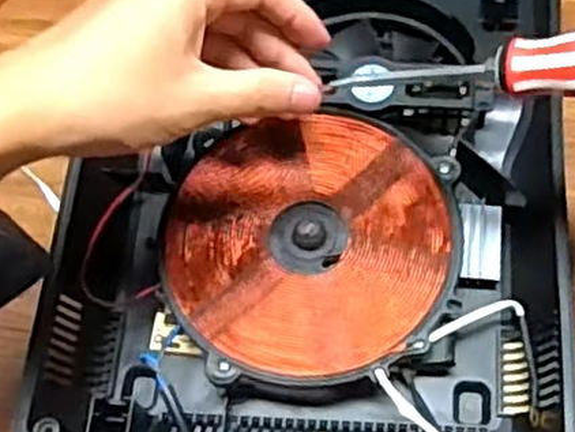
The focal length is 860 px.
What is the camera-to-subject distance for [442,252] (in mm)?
448

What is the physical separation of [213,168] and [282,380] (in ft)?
0.42

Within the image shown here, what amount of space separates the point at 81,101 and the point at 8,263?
0.252 ft

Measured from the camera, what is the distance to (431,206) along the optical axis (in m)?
0.46

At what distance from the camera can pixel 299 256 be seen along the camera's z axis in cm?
45.7

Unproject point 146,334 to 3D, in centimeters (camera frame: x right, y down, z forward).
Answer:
(-7.7, 6.6, 47.8)

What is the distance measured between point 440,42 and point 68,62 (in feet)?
0.85

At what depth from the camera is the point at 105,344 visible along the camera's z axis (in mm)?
486

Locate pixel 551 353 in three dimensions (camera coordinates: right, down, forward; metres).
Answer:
(0.134, 0.070, 0.423)

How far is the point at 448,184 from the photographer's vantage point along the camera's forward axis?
0.47 metres

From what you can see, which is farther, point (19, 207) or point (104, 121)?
point (19, 207)

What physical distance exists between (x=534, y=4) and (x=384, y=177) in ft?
0.52

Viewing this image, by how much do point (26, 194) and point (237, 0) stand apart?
23.6cm

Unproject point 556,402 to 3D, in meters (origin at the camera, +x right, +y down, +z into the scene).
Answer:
(0.135, 0.093, 0.416)

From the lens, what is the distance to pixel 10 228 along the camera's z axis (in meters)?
0.38

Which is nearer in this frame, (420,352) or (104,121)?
(104,121)

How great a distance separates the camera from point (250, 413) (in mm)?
453

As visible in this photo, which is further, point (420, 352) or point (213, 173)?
point (213, 173)

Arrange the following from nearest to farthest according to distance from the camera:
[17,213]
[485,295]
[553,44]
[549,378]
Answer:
1. [553,44]
2. [549,378]
3. [485,295]
4. [17,213]

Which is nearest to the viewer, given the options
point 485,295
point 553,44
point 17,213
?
point 553,44

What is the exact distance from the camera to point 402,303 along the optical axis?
0.44 metres

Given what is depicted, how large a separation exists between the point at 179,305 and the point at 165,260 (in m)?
0.03

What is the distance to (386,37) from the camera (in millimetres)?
538
